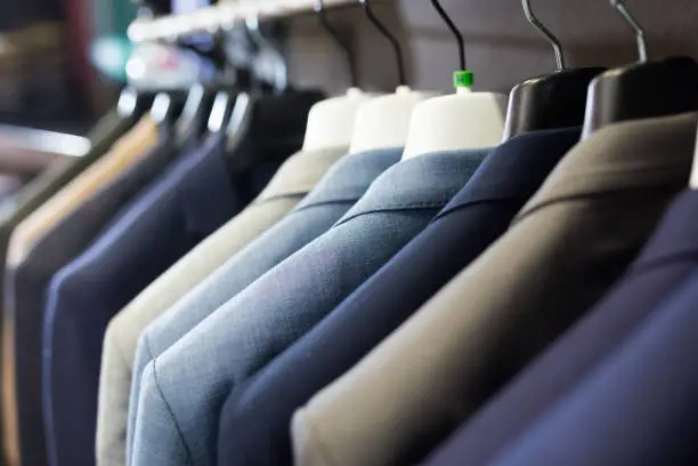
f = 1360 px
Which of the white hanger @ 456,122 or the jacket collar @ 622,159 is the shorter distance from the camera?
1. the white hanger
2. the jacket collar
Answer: 2.
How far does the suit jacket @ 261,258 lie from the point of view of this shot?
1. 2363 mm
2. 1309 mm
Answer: 2.
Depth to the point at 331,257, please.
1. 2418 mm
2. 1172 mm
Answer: 2.
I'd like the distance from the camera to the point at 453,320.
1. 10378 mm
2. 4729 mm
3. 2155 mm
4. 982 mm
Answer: 4.
